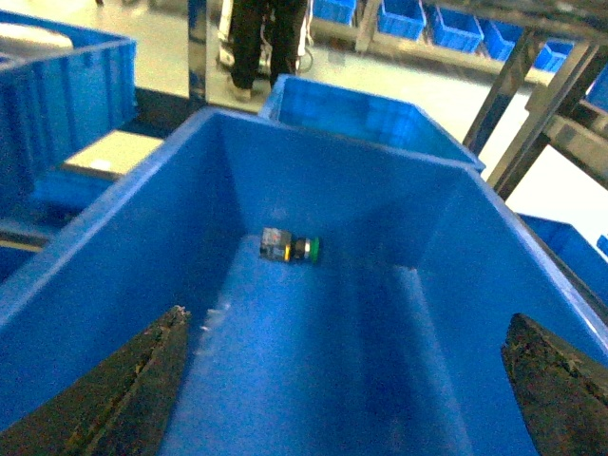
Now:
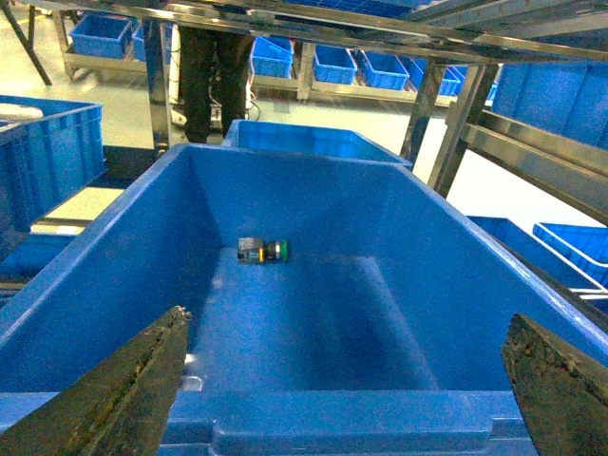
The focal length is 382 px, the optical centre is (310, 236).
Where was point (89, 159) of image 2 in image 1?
[117, 102]
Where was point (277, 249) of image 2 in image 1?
[307, 248]
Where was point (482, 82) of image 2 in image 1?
[590, 64]
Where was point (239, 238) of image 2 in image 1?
[265, 228]
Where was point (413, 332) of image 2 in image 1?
[454, 387]
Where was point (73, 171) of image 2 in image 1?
[97, 116]
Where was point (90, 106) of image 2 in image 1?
[123, 42]
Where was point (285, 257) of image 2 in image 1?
[314, 259]
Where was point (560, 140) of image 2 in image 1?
out of view
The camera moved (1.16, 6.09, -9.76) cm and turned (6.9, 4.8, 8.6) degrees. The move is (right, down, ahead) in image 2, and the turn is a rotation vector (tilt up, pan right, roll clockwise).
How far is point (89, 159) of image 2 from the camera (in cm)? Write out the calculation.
In image 1: (117, 102)
Lens distortion: small
Without the rotation = (117, 102) rotated by (-6.9, -4.8, -8.6) degrees = (67, 179)
Disparity in x = 67 − 89 = -22 px
Pixels from centre = 67 − 310 = -243 px
Depth = (focal length × move right − pixels from centre × move ahead) ÷ disparity = (382 × 1.16 − (-243) × (-9.76)) ÷ (-22) = (443.12 − 2371.68) ÷ (-22) = -1928.56 ÷ (-22) = 87.7 cm
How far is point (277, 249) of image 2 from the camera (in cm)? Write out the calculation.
In image 1: (307, 248)
Lens distortion: small
Without the rotation = (307, 248) rotated by (-6.9, -4.8, -8.6) degrees = (280, 297)
Disparity in y = 297 − 249 = 48 px
Pixels from centre = 297 − 236 = 61 px
Depth = (focal length × move down − pixels from centre × move ahead) ÷ disparity = (382 × 6.09 − 61 × (-9.76)) ÷ 48 = (2326.38 − (-595.36)) ÷ 48 = 2921.74 ÷ 48 = 60.9 cm
